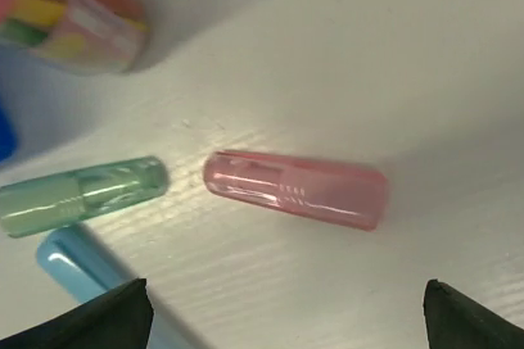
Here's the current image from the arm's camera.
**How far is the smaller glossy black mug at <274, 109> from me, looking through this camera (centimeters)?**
Not in frame

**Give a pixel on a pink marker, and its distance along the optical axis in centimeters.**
<294, 190>, 22.9 cm

